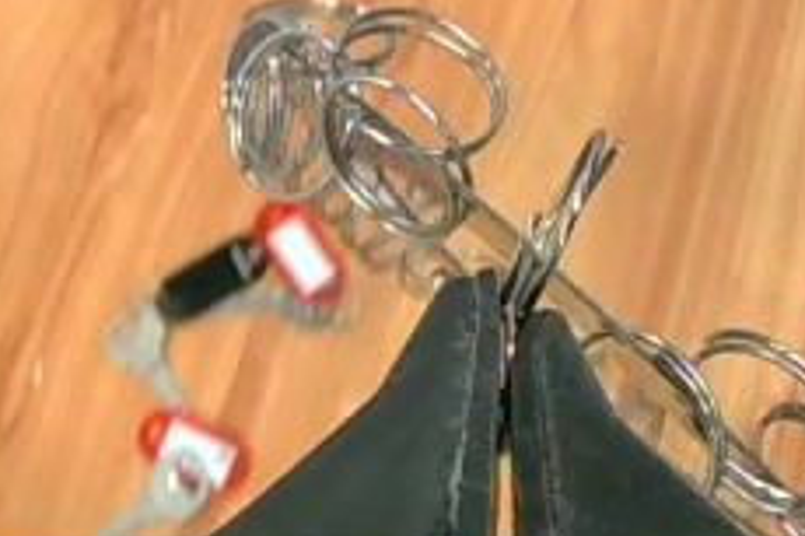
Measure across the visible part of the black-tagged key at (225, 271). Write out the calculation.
Actual size ≈ 4.8 cm
Endpoints: (157, 310), (264, 250)
Size in pixels = √((264 − 157)² + (310 − 250)²) = 123 px
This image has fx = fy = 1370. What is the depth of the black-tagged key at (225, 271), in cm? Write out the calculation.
Distance from the camera = focal length × actual size / size in pixels = 1370 × 4.8 / 123 = 53.5 cm
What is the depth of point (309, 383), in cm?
52.1
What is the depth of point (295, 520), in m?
0.083
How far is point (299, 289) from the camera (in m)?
0.530
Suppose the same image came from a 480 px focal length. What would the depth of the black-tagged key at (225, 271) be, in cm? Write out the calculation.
Distance from the camera = focal length × actual size / size in pixels = 480 × 4.8 / 123 = 18.7 cm
